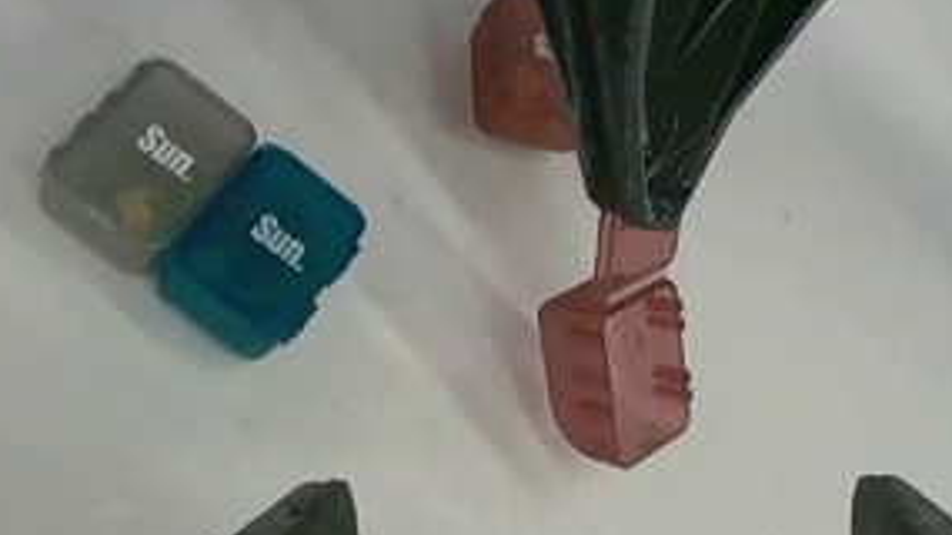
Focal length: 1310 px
**I need the width of the grey box at pixel (165,138). Answer in cm. No need to be exact.**
3 centimetres

**Can u tell how long the grey box at pixel (165,138) is
Answer in cm. No need to be exact.**
4 centimetres

**The grey box at pixel (165,138) is how far from the camera, in cm? No need to be exact.**
26 centimetres

